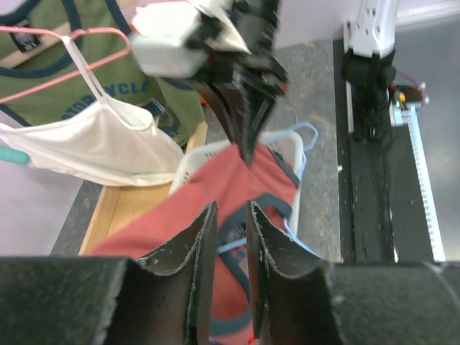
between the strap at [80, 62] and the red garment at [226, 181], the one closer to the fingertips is the red garment.
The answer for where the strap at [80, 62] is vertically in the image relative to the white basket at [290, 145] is up.
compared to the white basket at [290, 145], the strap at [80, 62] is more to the left in this shot.
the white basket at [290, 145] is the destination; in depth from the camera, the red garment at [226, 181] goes farther
